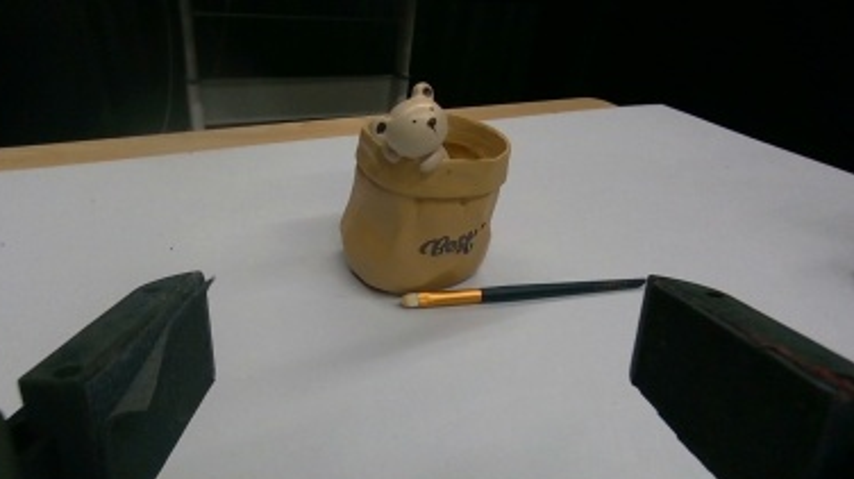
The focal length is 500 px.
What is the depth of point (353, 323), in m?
0.244
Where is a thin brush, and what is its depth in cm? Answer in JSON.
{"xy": [523, 293], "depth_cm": 27.2}
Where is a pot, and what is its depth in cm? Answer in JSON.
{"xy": [421, 209], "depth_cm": 23.5}
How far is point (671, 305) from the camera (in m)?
0.084
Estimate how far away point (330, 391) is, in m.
0.208
